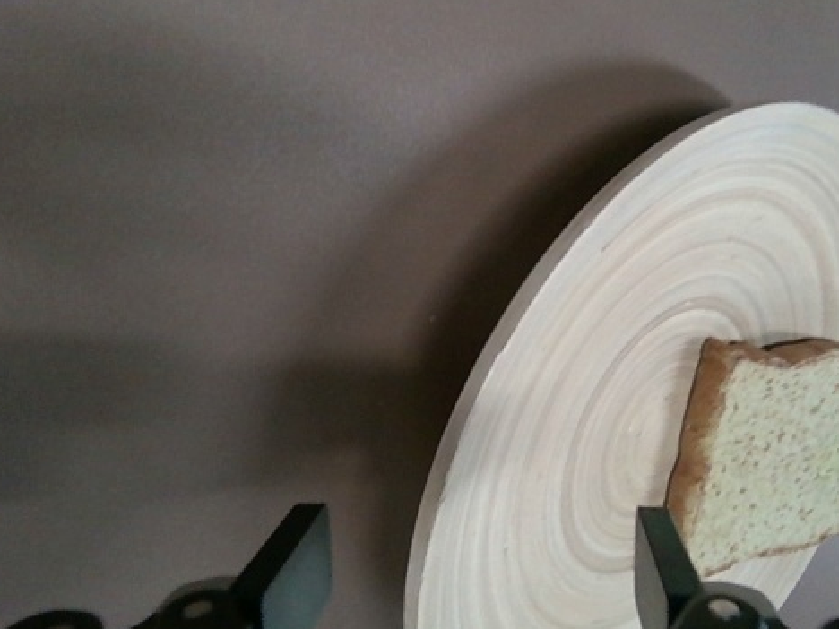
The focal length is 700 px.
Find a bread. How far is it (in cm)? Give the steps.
Pixel: (787, 454)
Edges: (761, 556), (813, 339)
Apparent size = √((813 − 761)² + (556 − 339)²) = 223 px
True size ≈ 11.4 cm
Depth = focal length × true size / apparent size = 700 × 11.4 / 223 = 35.8 cm
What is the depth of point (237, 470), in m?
0.195
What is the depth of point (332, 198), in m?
0.189
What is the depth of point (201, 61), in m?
0.158
